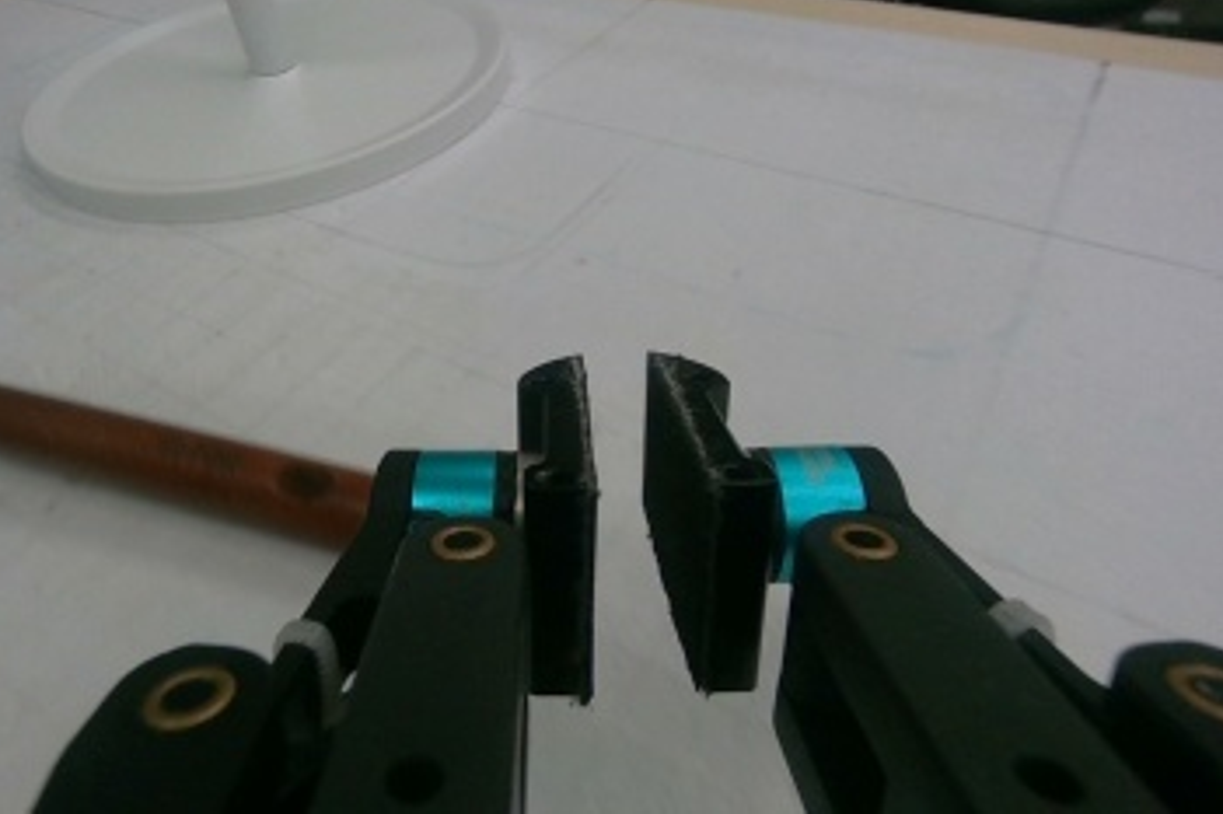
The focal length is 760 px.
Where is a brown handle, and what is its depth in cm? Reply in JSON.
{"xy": [305, 494], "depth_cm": 16.0}
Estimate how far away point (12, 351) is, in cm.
22.8
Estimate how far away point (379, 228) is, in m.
0.257
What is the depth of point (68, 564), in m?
0.173
